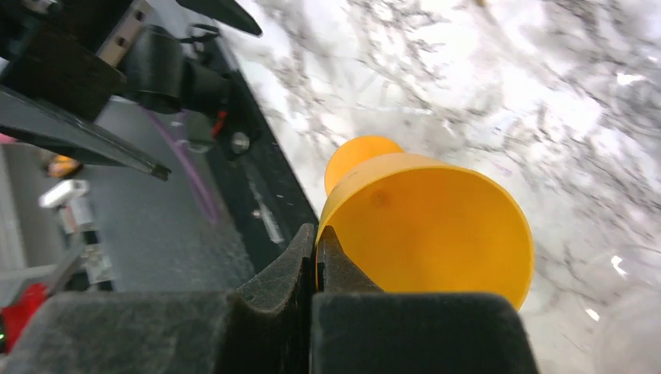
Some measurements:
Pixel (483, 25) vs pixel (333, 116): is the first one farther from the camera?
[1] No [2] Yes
1
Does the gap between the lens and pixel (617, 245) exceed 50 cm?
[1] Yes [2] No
2
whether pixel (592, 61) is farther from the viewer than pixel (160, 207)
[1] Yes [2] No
2
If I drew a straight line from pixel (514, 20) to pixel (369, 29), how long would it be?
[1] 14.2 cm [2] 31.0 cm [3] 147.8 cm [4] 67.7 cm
1
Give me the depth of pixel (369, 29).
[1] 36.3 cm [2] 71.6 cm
1
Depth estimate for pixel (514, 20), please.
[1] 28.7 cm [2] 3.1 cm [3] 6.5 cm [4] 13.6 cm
1
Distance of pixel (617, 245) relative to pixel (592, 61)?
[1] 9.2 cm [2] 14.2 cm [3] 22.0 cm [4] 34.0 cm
2
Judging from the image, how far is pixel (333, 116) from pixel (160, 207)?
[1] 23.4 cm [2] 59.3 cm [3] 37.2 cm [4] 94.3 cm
3
